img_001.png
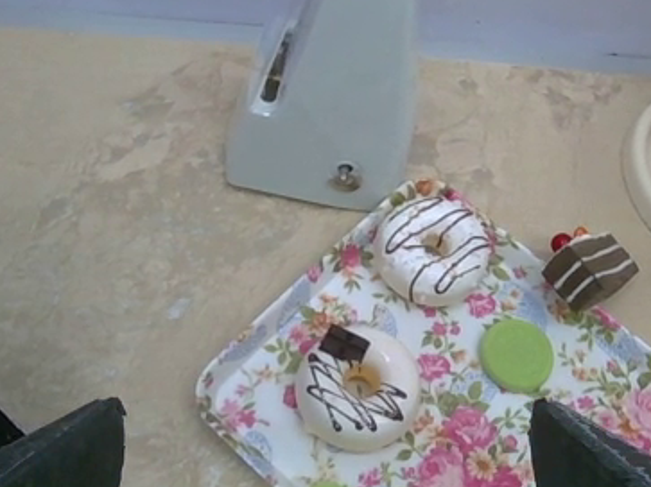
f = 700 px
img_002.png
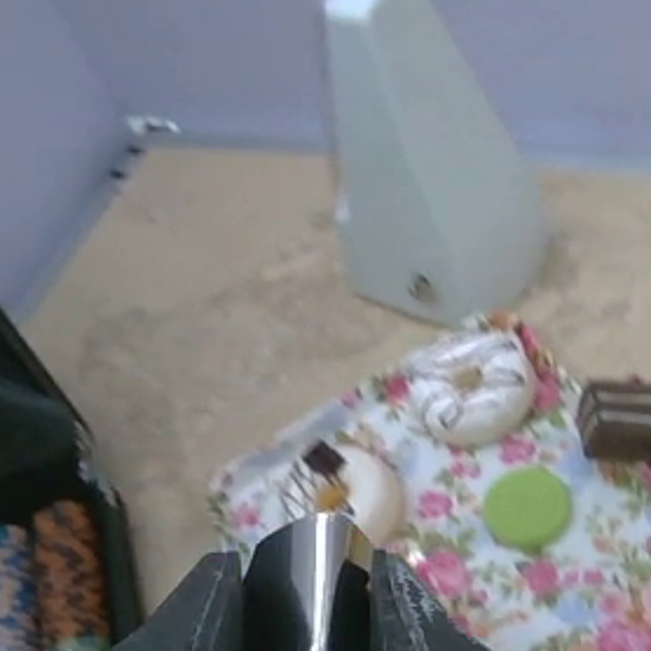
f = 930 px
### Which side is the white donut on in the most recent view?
right

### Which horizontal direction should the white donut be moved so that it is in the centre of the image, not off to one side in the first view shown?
left

